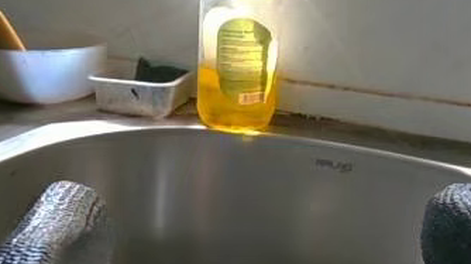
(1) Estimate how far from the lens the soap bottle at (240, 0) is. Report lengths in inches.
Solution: 17.8in
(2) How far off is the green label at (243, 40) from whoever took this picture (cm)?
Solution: 45.6cm
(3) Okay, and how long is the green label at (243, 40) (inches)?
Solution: 2.7in
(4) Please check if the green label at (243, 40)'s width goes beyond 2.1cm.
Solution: yes
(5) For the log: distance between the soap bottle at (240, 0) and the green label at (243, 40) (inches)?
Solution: 1.2in
